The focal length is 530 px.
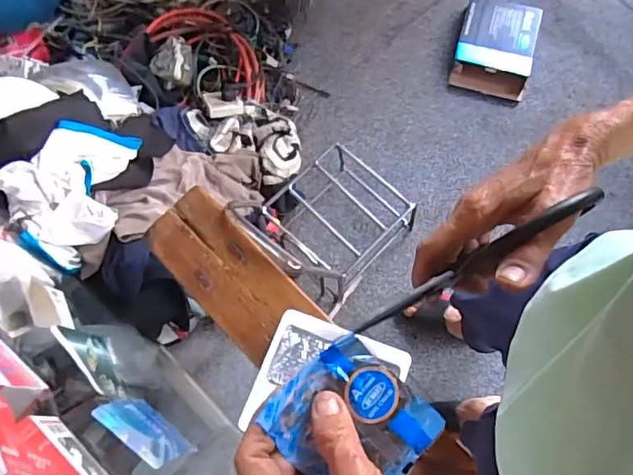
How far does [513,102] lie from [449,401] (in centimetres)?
87.2

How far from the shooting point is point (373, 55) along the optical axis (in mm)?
1599

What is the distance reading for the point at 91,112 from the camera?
120.4 centimetres

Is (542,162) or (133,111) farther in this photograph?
(133,111)

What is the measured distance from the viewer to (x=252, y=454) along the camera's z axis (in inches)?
11.18

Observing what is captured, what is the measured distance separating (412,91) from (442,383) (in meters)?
0.830

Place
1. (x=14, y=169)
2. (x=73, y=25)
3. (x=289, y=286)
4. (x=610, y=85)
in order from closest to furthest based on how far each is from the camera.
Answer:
(x=289, y=286) < (x=14, y=169) < (x=610, y=85) < (x=73, y=25)

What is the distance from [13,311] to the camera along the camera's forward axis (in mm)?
1038

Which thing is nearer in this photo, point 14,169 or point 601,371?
point 601,371

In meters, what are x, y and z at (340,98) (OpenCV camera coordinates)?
(0.076, -0.398, 1.545)

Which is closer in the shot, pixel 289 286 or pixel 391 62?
pixel 289 286

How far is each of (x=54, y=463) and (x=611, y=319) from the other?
1.630 ft

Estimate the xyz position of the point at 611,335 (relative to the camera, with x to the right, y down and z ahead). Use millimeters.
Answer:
(184, 61, 314)

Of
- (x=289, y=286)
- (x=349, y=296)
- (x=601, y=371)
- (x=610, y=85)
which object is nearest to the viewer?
(x=601, y=371)

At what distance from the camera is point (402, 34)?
1619 millimetres

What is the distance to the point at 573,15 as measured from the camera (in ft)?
5.338

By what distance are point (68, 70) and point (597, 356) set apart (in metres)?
1.341

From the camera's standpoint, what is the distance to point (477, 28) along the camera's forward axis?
1.550 meters

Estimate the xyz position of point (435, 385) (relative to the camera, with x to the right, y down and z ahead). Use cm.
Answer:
(28.8, 35.6, 124.1)

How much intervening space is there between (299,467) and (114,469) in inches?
25.35

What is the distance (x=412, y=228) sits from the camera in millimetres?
1390

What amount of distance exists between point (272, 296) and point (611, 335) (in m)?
0.673

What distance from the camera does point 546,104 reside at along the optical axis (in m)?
1.488
